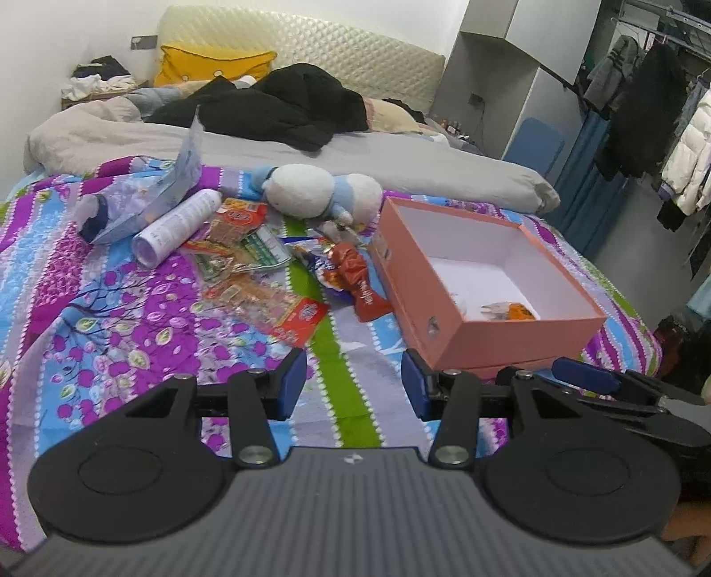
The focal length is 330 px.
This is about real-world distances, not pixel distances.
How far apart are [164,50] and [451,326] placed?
1915 mm

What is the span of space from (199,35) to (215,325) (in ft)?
6.055

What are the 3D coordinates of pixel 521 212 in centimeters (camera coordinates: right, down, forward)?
(62.5, -25.1, 113.1)

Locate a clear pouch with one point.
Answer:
[178, 182]

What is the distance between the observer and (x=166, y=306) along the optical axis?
1.256 ft

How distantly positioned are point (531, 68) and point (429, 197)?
5.701 feet

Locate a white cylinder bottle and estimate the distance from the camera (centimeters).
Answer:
[178,227], 46.8 centimeters

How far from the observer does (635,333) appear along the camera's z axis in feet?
2.221

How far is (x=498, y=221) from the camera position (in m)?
0.654

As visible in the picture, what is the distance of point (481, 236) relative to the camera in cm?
66.7

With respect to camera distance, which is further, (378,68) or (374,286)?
(378,68)

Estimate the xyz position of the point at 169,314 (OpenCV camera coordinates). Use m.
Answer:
(-0.236, 0.045, 0.375)

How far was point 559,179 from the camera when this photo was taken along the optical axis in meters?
2.282

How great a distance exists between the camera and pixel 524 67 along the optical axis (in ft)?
5.500

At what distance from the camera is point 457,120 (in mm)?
2184

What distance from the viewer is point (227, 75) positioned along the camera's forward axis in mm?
1428

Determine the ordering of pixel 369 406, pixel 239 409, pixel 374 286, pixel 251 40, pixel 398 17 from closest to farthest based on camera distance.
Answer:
pixel 239 409
pixel 369 406
pixel 374 286
pixel 251 40
pixel 398 17

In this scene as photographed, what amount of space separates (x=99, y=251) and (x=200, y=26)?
5.619 ft

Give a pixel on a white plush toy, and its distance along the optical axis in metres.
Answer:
(320, 191), 0.600 metres

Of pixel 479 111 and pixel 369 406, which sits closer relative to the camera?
pixel 369 406
